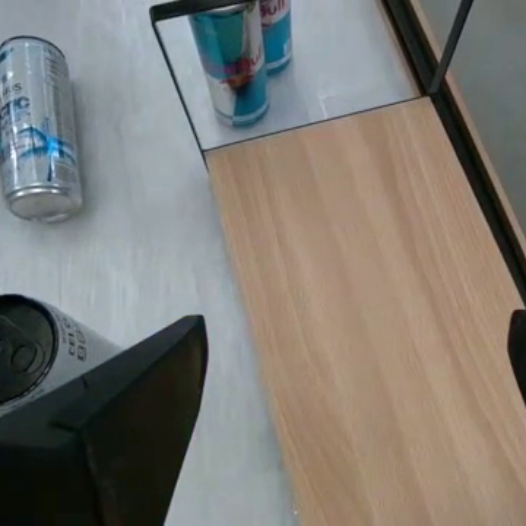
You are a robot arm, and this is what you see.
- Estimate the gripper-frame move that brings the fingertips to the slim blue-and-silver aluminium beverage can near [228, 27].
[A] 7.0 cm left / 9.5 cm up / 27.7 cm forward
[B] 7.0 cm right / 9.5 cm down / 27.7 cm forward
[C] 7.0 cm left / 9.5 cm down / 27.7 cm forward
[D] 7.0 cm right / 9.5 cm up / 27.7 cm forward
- [A]
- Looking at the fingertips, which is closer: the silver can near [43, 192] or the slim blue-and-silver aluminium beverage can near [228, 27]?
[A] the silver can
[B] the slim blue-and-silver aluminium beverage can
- [B]
